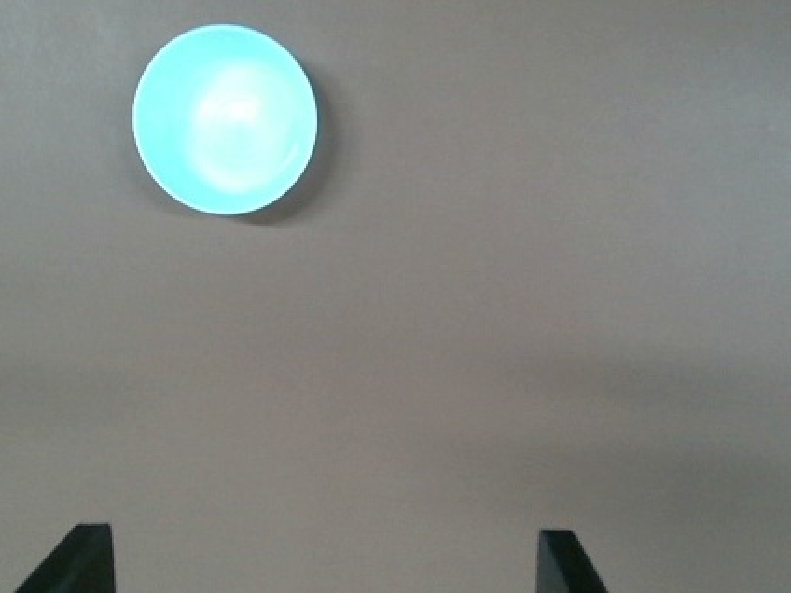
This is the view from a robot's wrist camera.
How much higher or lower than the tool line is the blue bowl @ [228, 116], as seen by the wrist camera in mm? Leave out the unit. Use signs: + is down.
-135
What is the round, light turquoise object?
A bowl
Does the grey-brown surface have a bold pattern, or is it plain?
It's plain
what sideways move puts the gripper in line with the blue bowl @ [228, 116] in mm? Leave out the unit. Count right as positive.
-91
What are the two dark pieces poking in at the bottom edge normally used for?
Gripping and picking things up
